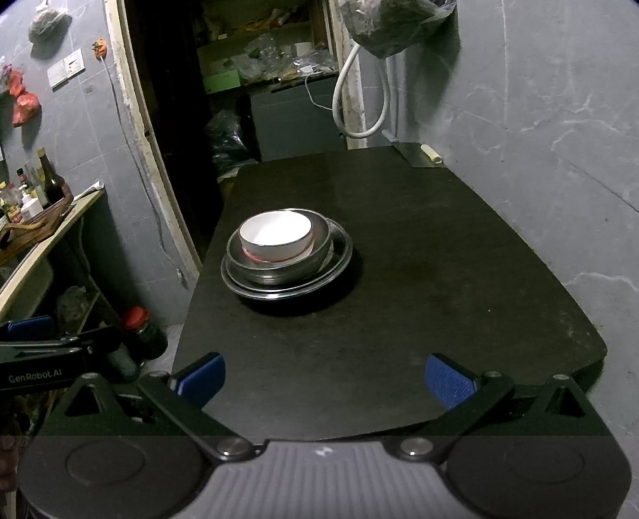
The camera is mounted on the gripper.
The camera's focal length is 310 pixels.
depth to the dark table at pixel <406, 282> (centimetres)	34.7
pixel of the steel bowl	<279, 274>
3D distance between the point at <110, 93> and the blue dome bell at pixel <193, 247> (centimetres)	No blue dome bell visible.
